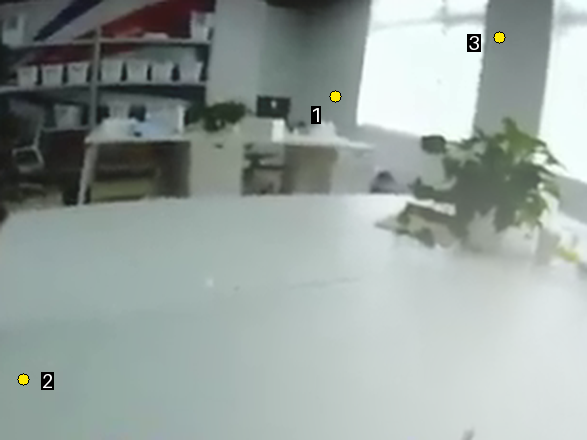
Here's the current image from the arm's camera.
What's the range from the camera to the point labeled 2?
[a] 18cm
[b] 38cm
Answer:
b
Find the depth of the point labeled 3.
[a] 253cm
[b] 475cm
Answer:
a
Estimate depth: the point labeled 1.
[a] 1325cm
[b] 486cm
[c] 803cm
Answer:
b
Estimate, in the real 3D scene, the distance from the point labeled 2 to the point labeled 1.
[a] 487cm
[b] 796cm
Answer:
a
